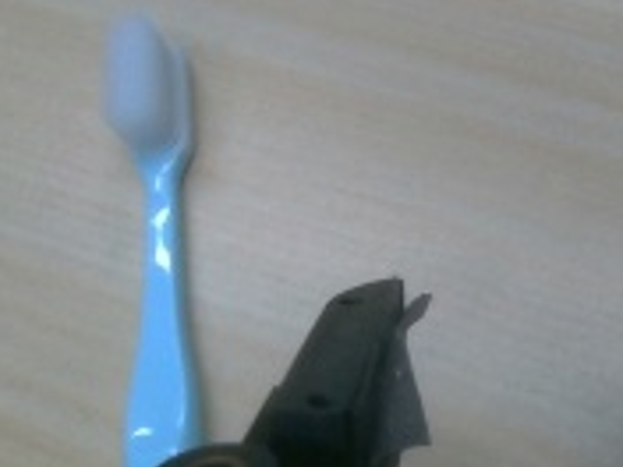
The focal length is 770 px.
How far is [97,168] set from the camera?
18.0cm

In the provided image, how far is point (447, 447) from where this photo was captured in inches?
5.34

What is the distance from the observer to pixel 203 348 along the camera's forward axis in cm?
15.8

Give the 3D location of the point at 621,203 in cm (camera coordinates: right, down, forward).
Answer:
(6.0, -0.6, 14.3)

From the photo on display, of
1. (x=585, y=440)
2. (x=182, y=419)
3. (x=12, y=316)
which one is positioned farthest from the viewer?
(x=12, y=316)

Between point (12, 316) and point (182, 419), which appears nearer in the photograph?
point (182, 419)

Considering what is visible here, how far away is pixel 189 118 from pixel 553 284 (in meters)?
0.085

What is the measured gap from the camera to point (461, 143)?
0.157 m

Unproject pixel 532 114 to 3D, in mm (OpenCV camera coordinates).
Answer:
(46, -25, 155)

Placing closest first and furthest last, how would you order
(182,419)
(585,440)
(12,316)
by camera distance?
1. (585,440)
2. (182,419)
3. (12,316)

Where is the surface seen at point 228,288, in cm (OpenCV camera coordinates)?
(-1.6, 1.1, 16.1)

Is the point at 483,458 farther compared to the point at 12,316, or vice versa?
the point at 12,316

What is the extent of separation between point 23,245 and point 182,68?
1.97 inches

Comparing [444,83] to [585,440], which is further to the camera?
[444,83]

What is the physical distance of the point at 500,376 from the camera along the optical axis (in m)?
0.138

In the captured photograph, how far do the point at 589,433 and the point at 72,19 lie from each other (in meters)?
0.149

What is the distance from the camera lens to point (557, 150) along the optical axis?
151 mm

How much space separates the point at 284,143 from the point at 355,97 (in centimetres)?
1.8

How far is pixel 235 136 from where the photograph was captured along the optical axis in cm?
17.3

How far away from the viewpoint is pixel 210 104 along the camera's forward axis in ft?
0.585

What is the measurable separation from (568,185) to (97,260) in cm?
9.7

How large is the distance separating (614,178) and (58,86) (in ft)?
0.410

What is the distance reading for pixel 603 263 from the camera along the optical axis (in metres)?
0.139
